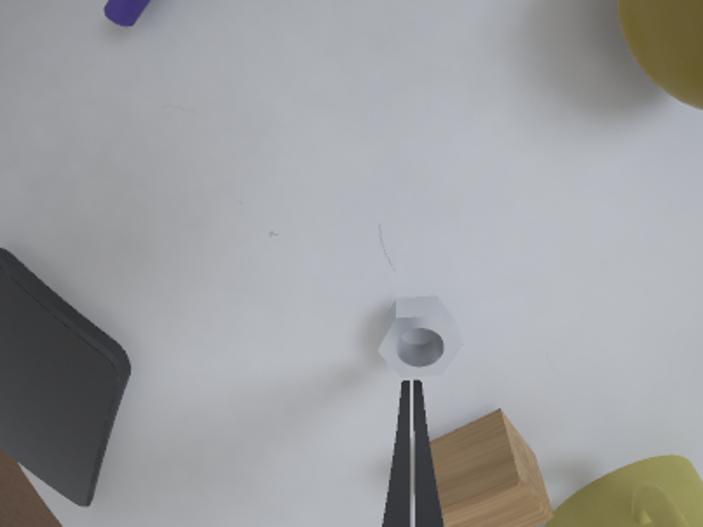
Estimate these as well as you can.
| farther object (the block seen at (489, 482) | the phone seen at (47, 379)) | the phone |
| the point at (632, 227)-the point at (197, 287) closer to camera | the point at (632, 227) |
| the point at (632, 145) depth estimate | 8.4 centimetres |
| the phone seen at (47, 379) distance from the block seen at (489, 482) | 16.5 centimetres |
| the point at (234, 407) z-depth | 13.3 centimetres |
